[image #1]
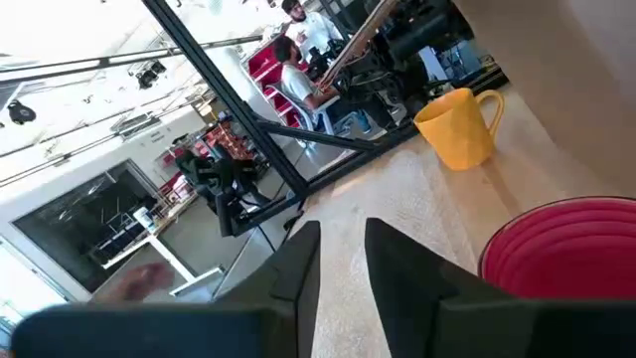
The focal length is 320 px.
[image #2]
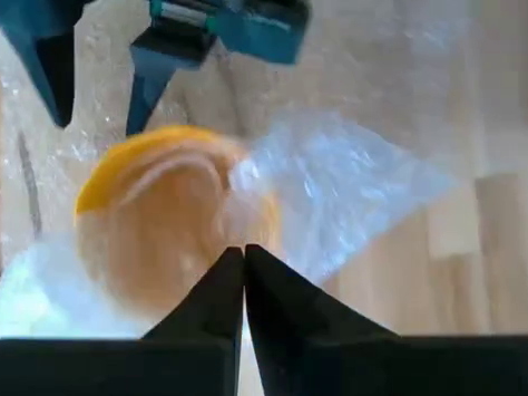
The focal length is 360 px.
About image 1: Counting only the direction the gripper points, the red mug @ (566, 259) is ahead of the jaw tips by 0.07 m.
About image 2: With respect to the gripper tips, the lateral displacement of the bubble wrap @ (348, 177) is 0.08 m right.
